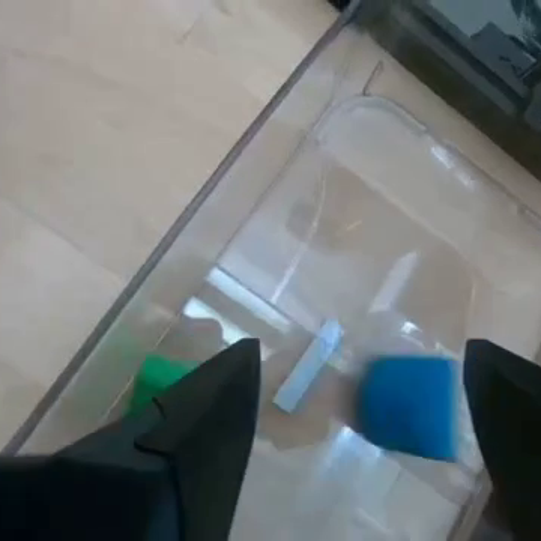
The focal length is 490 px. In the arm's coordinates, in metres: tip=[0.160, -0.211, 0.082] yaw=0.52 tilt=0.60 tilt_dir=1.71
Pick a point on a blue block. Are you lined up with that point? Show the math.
Blue block: at (409, 404)
Spot straight below the gripper: (289, 360)
Offset right in the image ≈ 0.042 m
Offset up in the image ≈ -0.016 m
Image right, in the arm's axes = (cos(yaw), sin(yaw)) = (cos(0.52), sin(0.52)) = (0.868, 0.497)
Image up, in the arm's axes = (-sin(yaw), cos(yaw)) = (-0.497, 0.868)
Move = offset right × image right + offset up × image up = 0.042 × (0.868, 0.497) + (-0.016) × (-0.497, 0.868) = (0.044, 0.007) m
New position = tip + move = (0.160, -0.211) + (0.044, 0.007) = (0.204, -0.204) m
Length of the move = √(0.044² + 0.007²) = 0.045 m
Lined up (within 0.02 m)? 0.045 ≥ 0.02, so no
